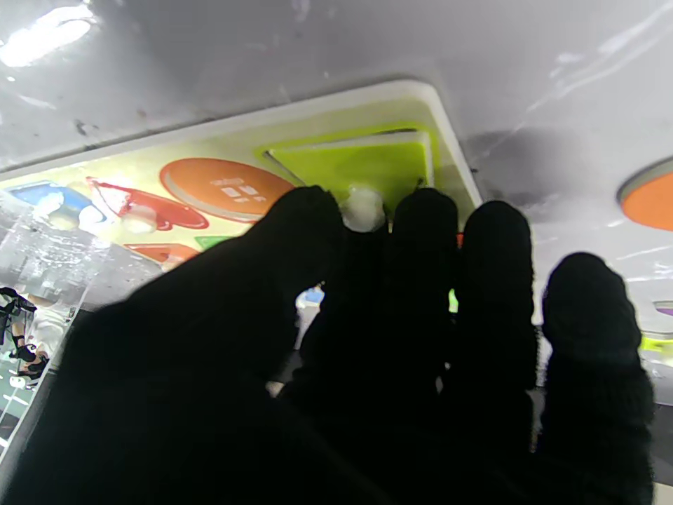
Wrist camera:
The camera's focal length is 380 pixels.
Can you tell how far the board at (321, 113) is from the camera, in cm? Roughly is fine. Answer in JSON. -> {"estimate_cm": 9}
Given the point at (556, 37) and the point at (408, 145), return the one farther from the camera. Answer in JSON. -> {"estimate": "point at (408, 145)"}
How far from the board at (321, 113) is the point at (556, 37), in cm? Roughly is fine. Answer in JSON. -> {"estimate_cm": 5}
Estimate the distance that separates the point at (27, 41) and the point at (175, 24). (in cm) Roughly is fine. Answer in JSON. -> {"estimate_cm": 5}
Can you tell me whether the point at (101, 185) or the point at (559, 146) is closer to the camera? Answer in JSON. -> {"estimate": "point at (559, 146)"}
